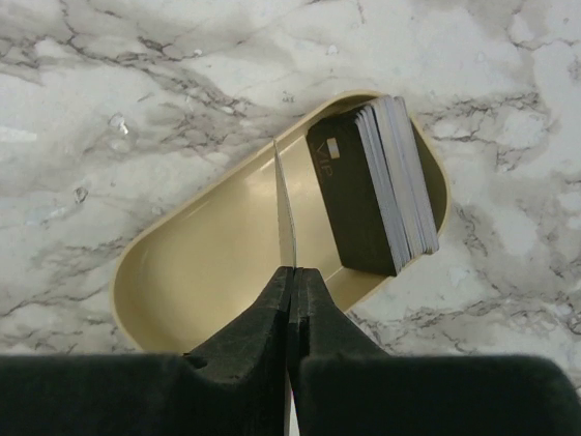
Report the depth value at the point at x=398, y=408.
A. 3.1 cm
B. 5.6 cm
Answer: A.
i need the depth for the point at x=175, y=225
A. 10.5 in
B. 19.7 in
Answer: A.
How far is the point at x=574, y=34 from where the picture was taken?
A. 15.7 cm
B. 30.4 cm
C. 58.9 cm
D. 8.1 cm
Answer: B.
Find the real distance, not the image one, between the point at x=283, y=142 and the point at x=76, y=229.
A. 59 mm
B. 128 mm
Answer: B.
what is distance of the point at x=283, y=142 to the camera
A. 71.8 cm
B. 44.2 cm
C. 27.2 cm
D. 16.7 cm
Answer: C.
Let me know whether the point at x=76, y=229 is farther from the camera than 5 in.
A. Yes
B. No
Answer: A.
